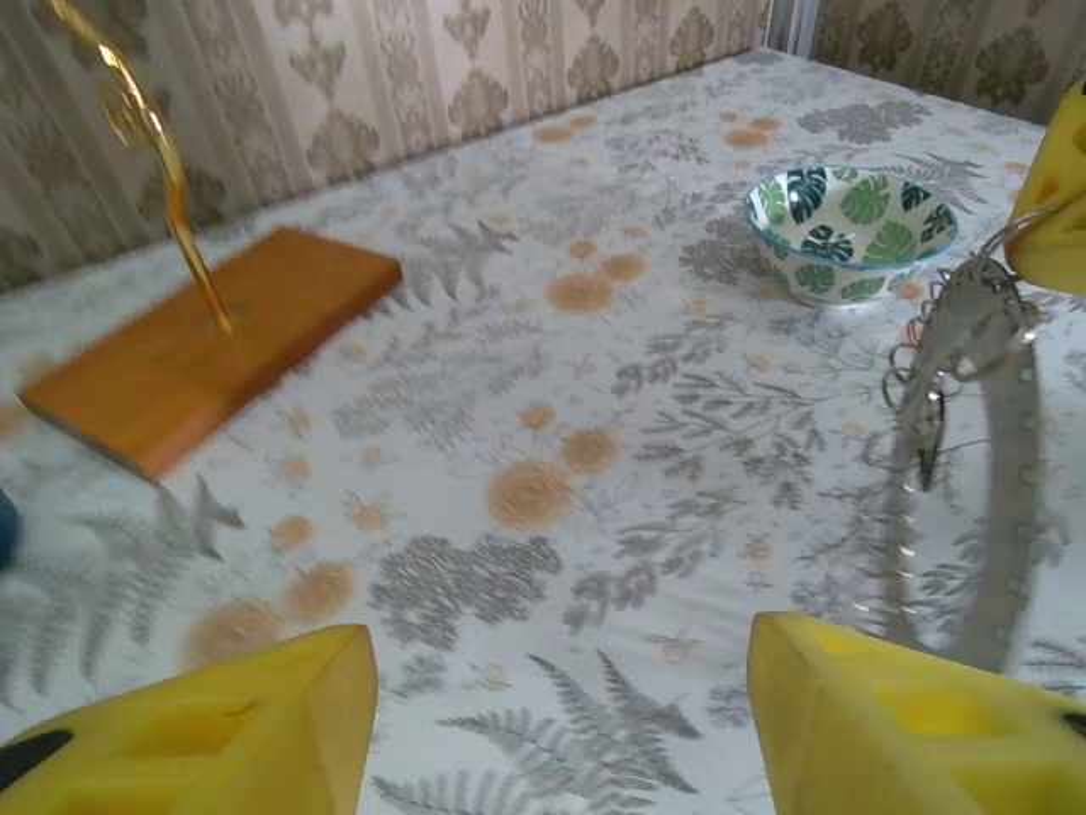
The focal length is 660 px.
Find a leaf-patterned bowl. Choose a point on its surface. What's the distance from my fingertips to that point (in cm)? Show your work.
Where the fingertips would meet: at (561, 650), depth ~ 9.4 cm
Leaf-patterned bowl: at (845, 233), depth ~ 44.8 cm
Ahead = object depth - fingertip depth = 44.8 - 9.4 = 35.4 cm
Right of the fingertips ~ 20.1 cm
Down from the fingertips ~ -15.4 cm
Straight-line distance = sqrt(ahead**2 + right**2 + down**2) = sqrt(35.4**2 + 20.1**2 + (-15.4)**2) = 43.5 cm
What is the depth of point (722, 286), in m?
0.444
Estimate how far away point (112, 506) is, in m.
0.338
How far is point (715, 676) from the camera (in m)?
0.259
